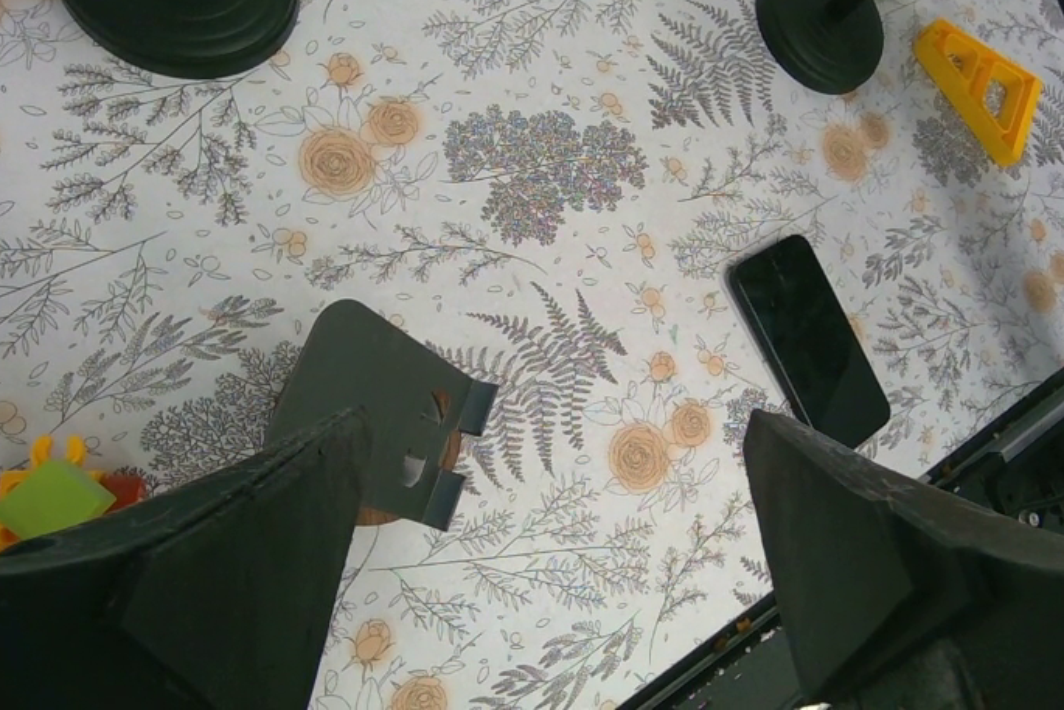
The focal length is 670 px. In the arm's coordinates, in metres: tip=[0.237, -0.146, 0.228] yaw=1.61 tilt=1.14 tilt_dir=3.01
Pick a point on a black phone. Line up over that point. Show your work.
Black phone: at (794, 314)
Going straight down, the gripper lands at: (432, 465)
Error right in the image ≈ 0.244 m
Error up in the image ≈ 0.109 m
Image right, in the arm's axes = (cos(yaw), sin(yaw)) = (cos(1.61), sin(1.61)) = (-0.039, 0.999)
Image up, in the arm's axes = (-sin(yaw), cos(yaw)) = (-0.999, -0.039)
Move = error right × image right + error up × image up = 0.244 × (-0.039, 0.999) + 0.109 × (-0.999, -0.039) = (-0.118, 0.240) m
New position = tip + move = (0.237, -0.146) + (-0.118, 0.240) = (0.119, 0.094) m
Length of the move = √((-0.118)² + 0.240²) = 0.267 m
Lined up already (within 0.02 m)? 0.267 ≥ 0.02, so no
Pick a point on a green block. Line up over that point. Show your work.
Green block: at (58, 499)
Going straight down, the gripper lands at: (432, 465)
Error right in the image ≈ -0.137 m
Error up in the image ≈ -0.016 m
Image right, in the arm's axes = (cos(yaw), sin(yaw)) = (cos(1.61), sin(1.61)) = (-0.039, 0.999)
Image up, in the arm's axes = (-sin(yaw), cos(yaw)) = (-0.999, -0.039)
Move = error right × image right + error up × image up = -0.137 × (-0.039, 0.999) + (-0.016) × (-0.999, -0.039) = (0.021, -0.136) m
New position = tip + move = (0.237, -0.146) + (0.021, -0.136) = (0.258, -0.282) m
Length of the move = √(0.021² + (-0.136)²) = 0.138 m
Lined up already (within 0.02 m)? 0.138 ≥ 0.02, so no
